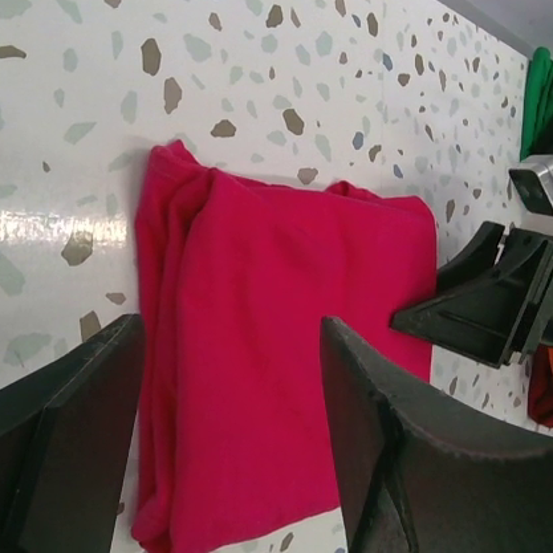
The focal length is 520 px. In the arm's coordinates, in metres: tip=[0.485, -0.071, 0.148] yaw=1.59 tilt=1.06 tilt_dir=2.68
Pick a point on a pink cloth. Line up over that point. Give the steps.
Pink cloth: pixel (245, 260)
Where the gripper would land: (61, 298)
Error right in the image ~ 0.089 m
Error up in the image ~ 0.018 m
Image right, in the arm's axes = (cos(yaw), sin(yaw)) = (cos(1.59), sin(1.59)) = (-0.019, 1.000)
Image up, in the arm's axes = (-sin(yaw), cos(yaw)) = (-1.000, -0.019)
Move = error right * image right + error up * image up = 0.089 * (-0.019, 1.000) + 0.018 * (-1.000, -0.019) = (-0.020, 0.089) m
New position = tip + move = (0.485, -0.071) + (-0.020, 0.089) = (0.465, 0.018) m
Length of the move = sqrt((-0.020)**2 + 0.089**2) = 0.091 m
Already lined up (within 0.02 m)? 0.091 >= 0.02, so no
